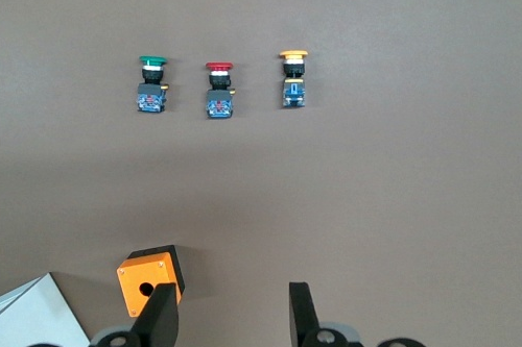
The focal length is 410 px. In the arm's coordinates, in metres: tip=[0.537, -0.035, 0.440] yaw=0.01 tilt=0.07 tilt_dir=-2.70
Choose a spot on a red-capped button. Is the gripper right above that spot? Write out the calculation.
Red-capped button: pixel (215, 66)
Where the gripper would land: (267, 152)
Gap right in the image ≈ -0.069 m
Gap up in the image ≈ 0.126 m
Image right, in the arm's axes = (cos(yaw), sin(yaw)) = (cos(0.01), sin(0.01)) = (1.000, 0.010)
Image up, in the arm's axes = (-sin(yaw), cos(yaw)) = (-0.010, 1.000)
Move = gap right · image right + gap up · image up = -0.069 · (1.000, 0.010) + 0.126 · (-0.010, 1.000) = (-0.070, 0.125) m
Goal = tip + move = (0.537, -0.035) + (-0.070, 0.125) = (0.467, 0.090) m
Length of the move = √((-0.070)² + 0.125²) = 0.143 m
Lined up (within 0.02 m)? 0.143 ≥ 0.02, so no
